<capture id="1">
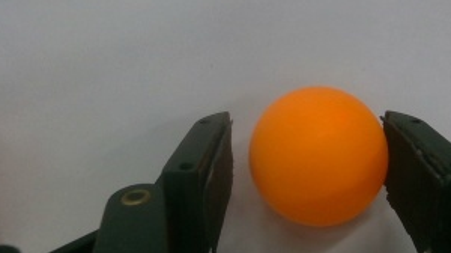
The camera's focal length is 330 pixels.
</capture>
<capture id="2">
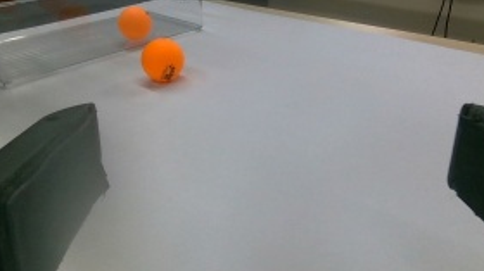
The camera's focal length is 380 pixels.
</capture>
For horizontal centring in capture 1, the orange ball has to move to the left.
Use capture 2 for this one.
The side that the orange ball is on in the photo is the left.
